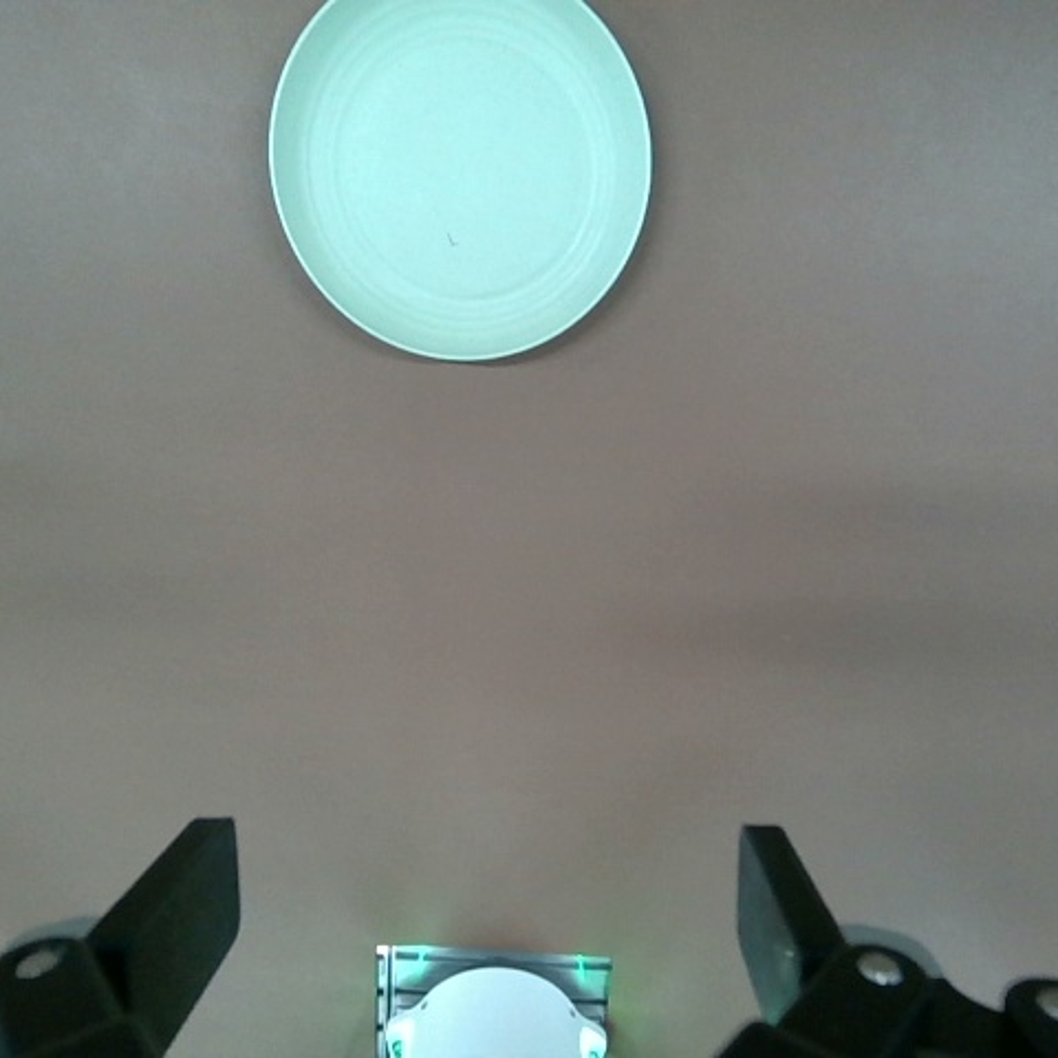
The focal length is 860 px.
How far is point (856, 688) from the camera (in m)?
0.633
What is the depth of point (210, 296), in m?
0.550
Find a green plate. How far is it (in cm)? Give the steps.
Pixel: (461, 142)
Edges: (272, 180), (649, 180)
Size in the image = 649 - 272 = 377 px
Physical size: about 22.7 cm
Distance = focal length * physical size / size in the image = 860 * 22.7 / 377 = 51.8 cm
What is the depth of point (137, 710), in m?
0.639
